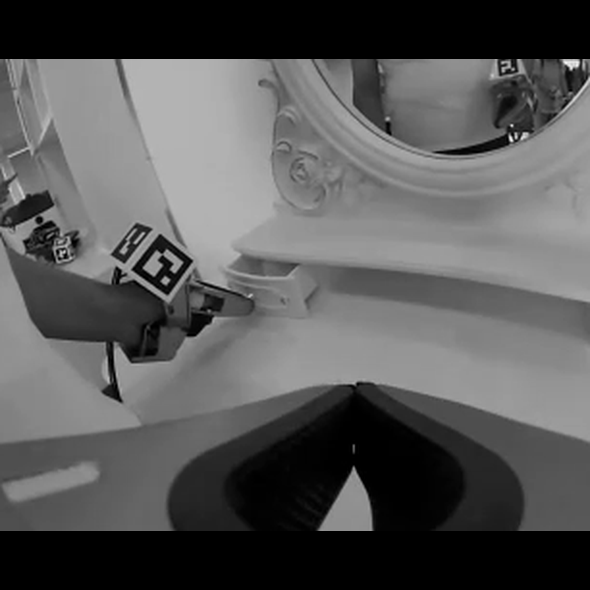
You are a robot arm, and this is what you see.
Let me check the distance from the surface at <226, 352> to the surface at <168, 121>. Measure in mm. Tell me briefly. approx 707 mm
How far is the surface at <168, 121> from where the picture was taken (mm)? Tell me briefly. I'd say 753 mm.
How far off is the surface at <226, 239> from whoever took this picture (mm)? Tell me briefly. The depth is 894 mm.
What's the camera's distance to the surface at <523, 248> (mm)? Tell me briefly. The surface at <523, 248> sits about 288 mm away.
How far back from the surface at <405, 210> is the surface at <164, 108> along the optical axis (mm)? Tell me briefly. Approximately 322 mm.
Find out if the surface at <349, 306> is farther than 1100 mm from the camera Nope
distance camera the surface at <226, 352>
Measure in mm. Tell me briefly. Estimated at 455 mm.
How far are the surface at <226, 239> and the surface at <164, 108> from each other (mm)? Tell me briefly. About 430 mm, straight-line.
